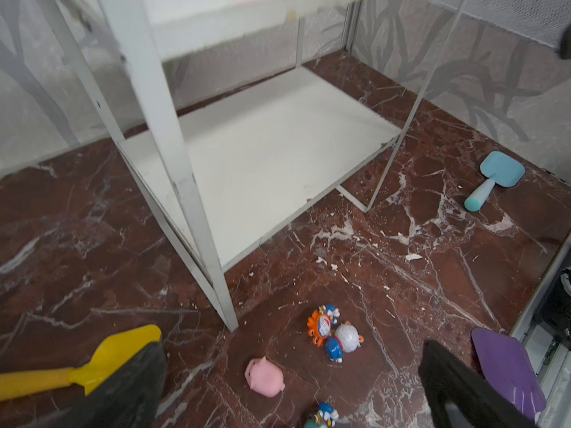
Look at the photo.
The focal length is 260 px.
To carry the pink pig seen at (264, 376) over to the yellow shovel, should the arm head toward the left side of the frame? Yes
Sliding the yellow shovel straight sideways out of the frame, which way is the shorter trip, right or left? Left
